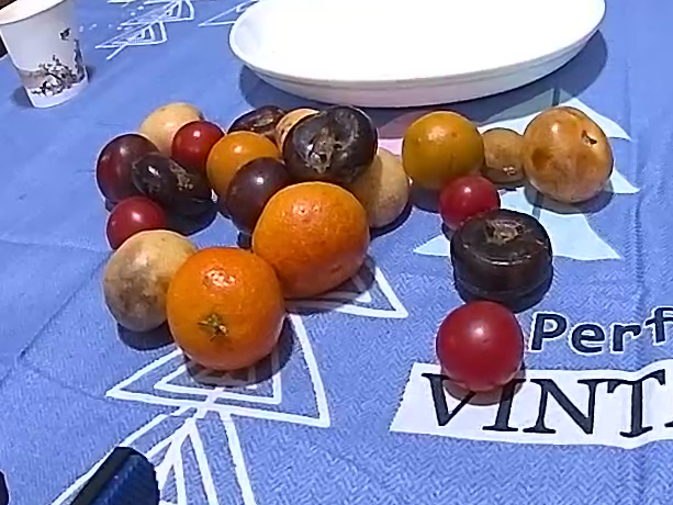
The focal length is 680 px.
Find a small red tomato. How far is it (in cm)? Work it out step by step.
Location: (482, 336)
Edges: (479, 301), (479, 391)
Size in pixels = 391 - 301 = 90 px
Actual size ≈ 3.1 cm
Distance = focal length × actual size / size in pixels = 680 × 3.1 / 90 = 23.4 cm
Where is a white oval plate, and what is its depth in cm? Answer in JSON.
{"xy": [396, 29], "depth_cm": 47.9}
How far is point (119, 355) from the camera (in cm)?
26.1
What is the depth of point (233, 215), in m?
0.289
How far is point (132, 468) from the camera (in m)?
0.098
